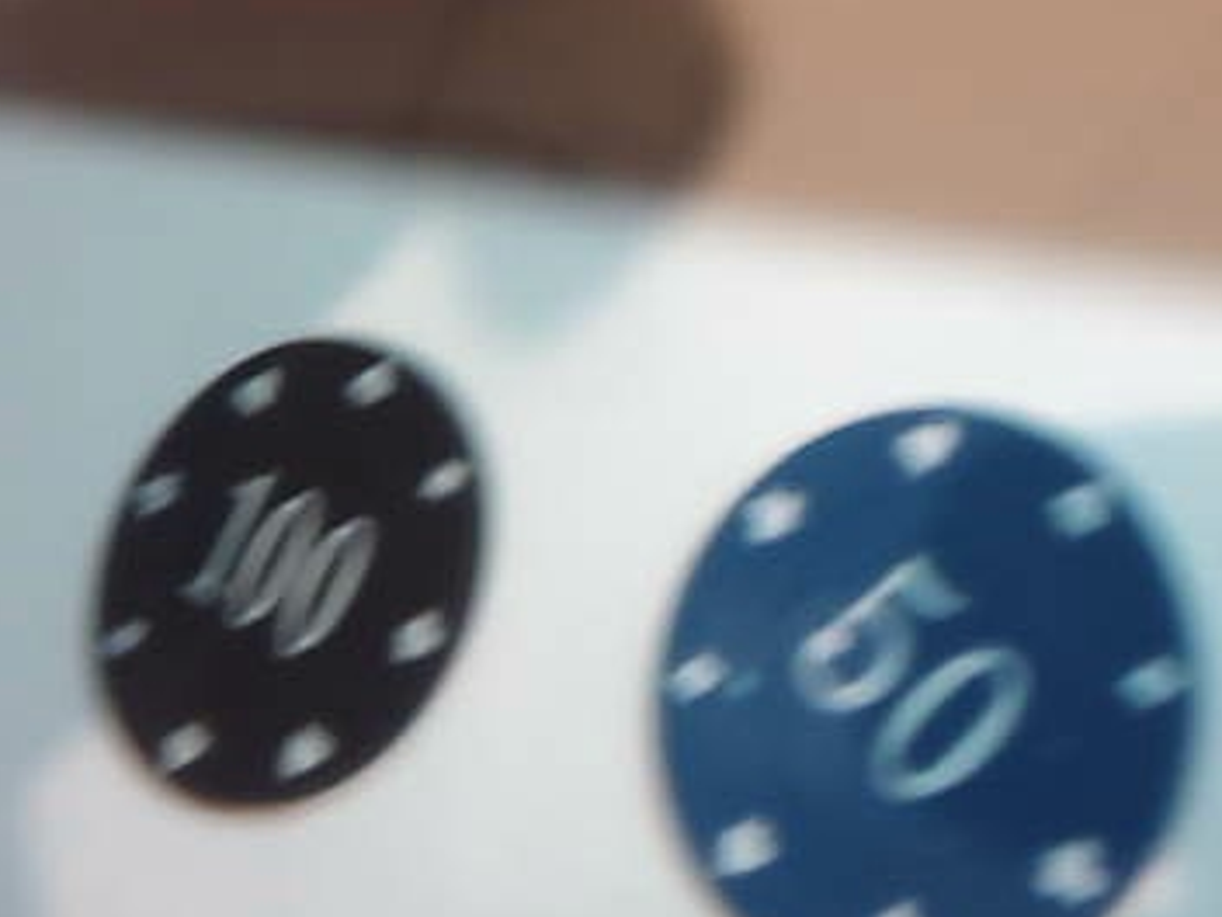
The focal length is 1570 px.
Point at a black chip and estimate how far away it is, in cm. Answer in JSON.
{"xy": [293, 550], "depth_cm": 13.1}
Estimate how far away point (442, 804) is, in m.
0.119
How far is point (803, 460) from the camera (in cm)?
11.4
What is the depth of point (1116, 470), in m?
0.106
